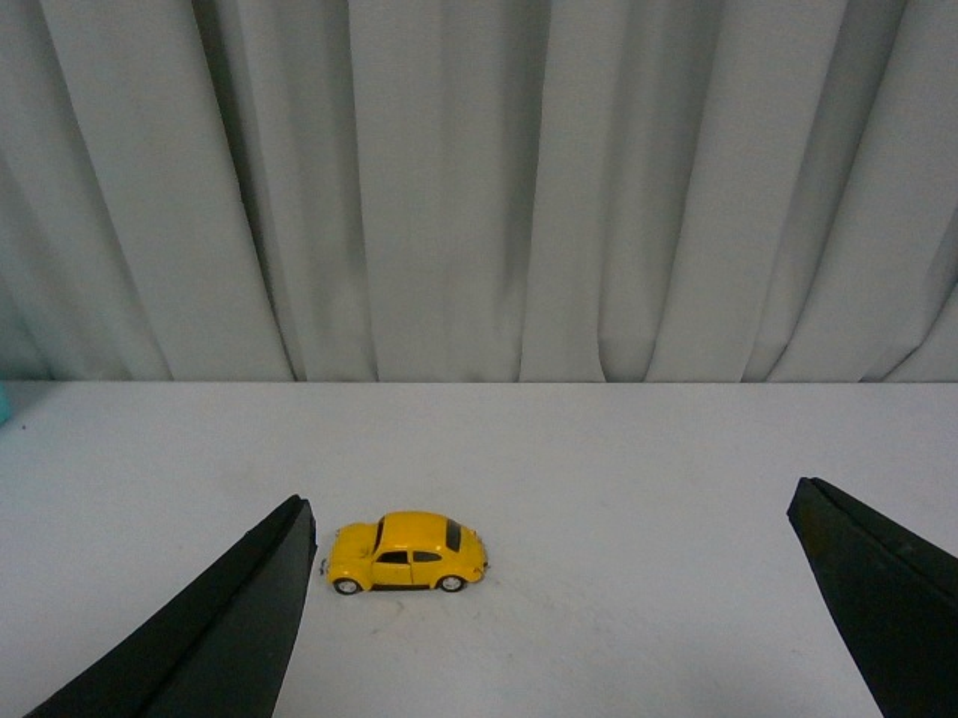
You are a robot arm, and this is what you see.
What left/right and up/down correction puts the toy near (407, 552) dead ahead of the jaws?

Go 5.6 centimetres left and 23.1 centimetres down.

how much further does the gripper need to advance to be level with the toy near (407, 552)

Approximately 20.0 centimetres.

